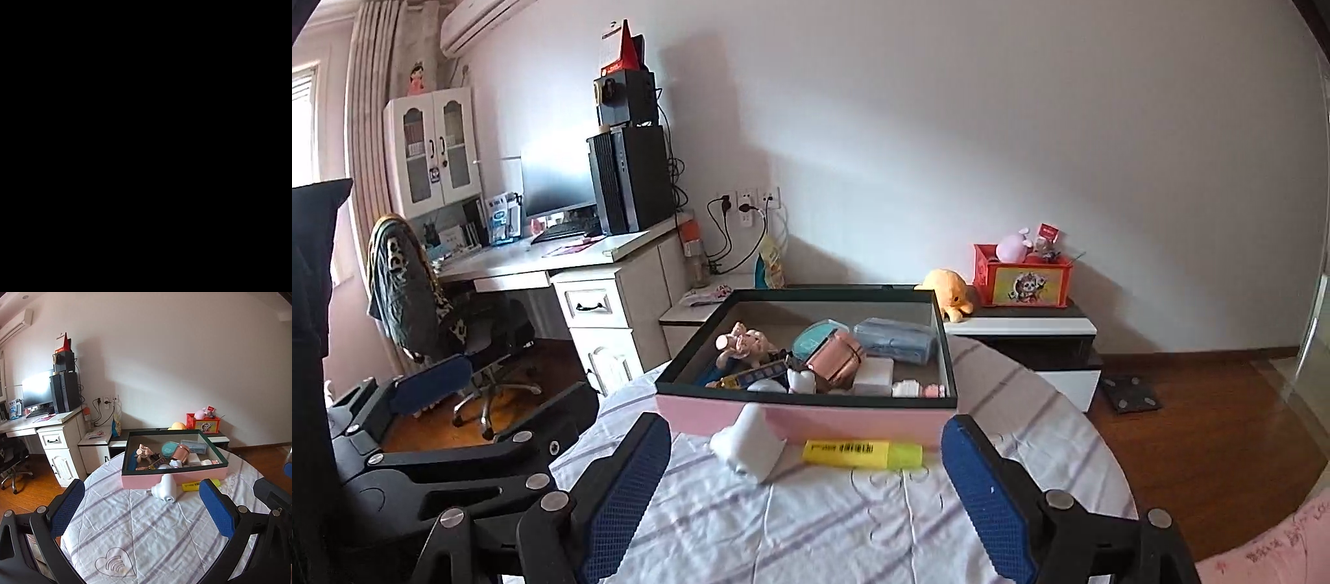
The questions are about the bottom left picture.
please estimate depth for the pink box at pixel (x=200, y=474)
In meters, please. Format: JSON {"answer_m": 0.320}
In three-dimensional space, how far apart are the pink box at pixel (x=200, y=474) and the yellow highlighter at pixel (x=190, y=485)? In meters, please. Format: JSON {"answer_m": 0.038}
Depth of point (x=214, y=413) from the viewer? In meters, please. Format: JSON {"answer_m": 1.487}
